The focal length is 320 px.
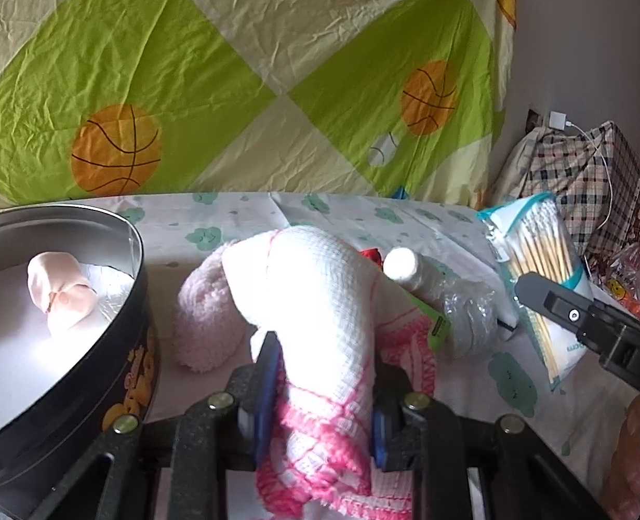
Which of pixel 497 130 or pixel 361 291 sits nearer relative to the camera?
pixel 361 291

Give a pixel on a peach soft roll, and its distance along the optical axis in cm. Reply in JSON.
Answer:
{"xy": [61, 290], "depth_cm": 15.6}

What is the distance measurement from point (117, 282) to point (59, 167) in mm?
289

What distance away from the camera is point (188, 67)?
1.151 ft

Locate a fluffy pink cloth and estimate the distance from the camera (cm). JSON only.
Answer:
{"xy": [207, 322], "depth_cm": 17.0}

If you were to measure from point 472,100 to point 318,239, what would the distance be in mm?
628

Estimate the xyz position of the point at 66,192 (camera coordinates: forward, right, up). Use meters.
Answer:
(0.366, -0.391, 0.105)

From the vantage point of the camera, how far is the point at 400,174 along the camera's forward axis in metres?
0.599

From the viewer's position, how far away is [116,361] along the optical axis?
0.115 meters

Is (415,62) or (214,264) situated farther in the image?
(415,62)

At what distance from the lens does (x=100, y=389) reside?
4.02 inches

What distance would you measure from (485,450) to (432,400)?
0.021 meters

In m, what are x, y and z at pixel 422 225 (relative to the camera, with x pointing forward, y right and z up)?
(0.503, 0.168, 0.056)

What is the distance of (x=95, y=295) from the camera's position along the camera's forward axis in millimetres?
192

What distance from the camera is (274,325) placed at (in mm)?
106

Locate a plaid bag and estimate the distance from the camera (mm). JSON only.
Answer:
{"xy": [583, 186], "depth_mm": 614}

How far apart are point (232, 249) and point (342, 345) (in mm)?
72

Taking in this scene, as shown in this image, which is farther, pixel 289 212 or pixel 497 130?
pixel 497 130

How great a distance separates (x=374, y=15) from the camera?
40.3cm

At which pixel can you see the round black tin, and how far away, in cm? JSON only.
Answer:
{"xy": [69, 374], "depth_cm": 8.5}

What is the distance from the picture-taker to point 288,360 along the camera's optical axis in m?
0.093
